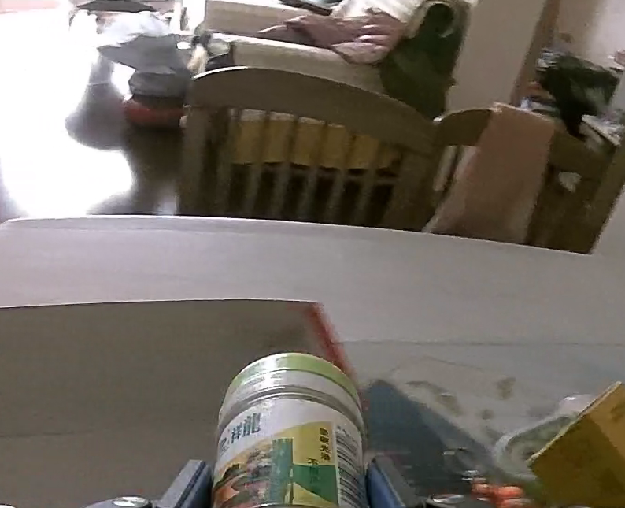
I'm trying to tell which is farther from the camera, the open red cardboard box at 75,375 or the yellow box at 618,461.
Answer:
The open red cardboard box.
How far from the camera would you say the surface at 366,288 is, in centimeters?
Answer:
About 58.0 cm.
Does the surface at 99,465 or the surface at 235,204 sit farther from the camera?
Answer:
The surface at 235,204.
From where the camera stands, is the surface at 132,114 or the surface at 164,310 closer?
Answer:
The surface at 164,310.
